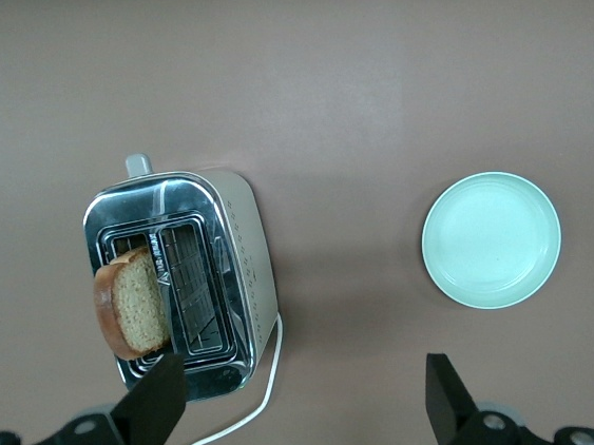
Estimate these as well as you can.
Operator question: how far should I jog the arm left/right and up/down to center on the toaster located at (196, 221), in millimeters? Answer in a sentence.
The alignment correction needed for the toaster in the gripper frame is 131 millimeters left and 23 millimeters up.
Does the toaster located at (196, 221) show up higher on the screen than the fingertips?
Yes.
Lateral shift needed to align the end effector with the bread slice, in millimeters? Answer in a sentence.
Seen from the wrist camera, the bread slice is offset from the fingertips by 194 millimeters left.
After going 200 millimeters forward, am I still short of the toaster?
yes
